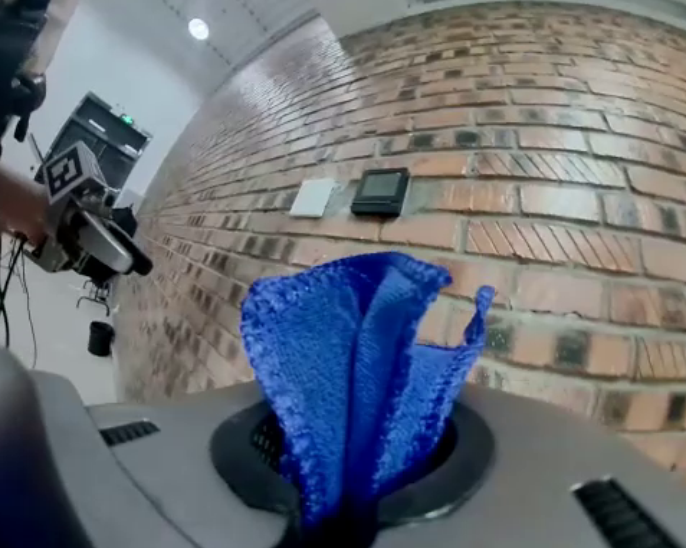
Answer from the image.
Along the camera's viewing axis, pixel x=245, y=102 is 115.9 centimeters out.
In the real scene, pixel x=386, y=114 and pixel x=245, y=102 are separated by 130.7 centimeters, point to point.
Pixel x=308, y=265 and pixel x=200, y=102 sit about 503.7 centimeters from each other.
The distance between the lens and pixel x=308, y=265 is 40.2 centimeters.
